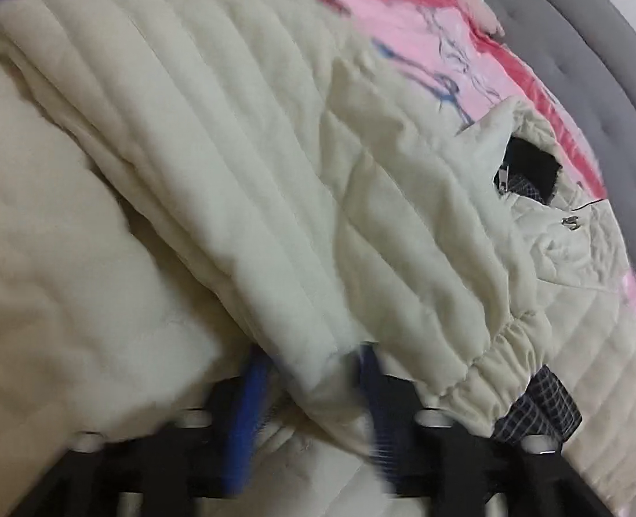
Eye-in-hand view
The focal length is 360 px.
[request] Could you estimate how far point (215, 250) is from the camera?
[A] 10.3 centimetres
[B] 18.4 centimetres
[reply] [A] 10.3 centimetres
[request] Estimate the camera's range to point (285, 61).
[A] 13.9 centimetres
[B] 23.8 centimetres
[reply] [A] 13.9 centimetres
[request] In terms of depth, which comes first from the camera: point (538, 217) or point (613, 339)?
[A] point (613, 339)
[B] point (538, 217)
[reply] [A] point (613, 339)
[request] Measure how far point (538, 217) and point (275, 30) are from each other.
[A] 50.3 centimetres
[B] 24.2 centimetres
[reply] [B] 24.2 centimetres
